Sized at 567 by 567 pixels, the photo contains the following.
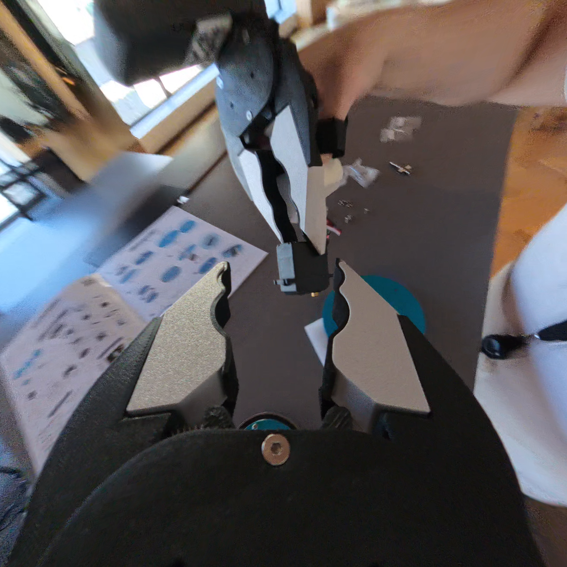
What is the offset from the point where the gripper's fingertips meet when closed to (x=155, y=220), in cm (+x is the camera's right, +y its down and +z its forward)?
(-28.3, -12.5, 37.4)

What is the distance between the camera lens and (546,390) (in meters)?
0.247

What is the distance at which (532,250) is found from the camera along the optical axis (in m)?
0.298

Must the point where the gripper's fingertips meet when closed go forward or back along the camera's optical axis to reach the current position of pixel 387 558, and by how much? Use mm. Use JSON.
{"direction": "back", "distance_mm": 115}

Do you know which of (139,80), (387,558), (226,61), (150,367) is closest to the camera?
(387,558)

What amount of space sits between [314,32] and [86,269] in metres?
6.048

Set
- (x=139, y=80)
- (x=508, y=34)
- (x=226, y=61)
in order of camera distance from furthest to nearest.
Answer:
(x=508, y=34) → (x=226, y=61) → (x=139, y=80)

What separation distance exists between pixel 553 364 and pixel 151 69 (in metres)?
0.424

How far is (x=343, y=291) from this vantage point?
4.11 inches

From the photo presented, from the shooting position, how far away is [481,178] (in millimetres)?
397

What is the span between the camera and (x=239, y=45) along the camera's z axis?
0.161 m

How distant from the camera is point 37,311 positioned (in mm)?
451

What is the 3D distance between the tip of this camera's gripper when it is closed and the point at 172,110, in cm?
405.2

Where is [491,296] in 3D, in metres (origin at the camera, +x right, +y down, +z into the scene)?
(0.301, 0.019, 0.344)

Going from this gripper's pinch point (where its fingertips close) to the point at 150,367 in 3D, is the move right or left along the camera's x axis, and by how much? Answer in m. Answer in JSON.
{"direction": "left", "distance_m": 0.040}

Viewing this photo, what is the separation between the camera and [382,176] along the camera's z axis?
45.1 cm

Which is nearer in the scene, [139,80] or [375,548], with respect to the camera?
[375,548]

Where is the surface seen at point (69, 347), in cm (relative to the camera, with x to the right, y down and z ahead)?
(-33.5, 10.0, 37.1)

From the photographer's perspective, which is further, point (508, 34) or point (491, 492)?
point (508, 34)

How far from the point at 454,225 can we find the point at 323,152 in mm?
292

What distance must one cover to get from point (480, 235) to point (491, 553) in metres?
0.411

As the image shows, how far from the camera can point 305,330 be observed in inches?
12.74

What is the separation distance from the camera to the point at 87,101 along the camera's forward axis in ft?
9.029

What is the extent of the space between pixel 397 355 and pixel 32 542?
9.0 cm

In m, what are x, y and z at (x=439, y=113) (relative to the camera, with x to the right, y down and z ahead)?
(0.336, -0.367, 0.513)

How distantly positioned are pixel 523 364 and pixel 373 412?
0.340 m

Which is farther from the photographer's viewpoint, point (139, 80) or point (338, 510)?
point (139, 80)
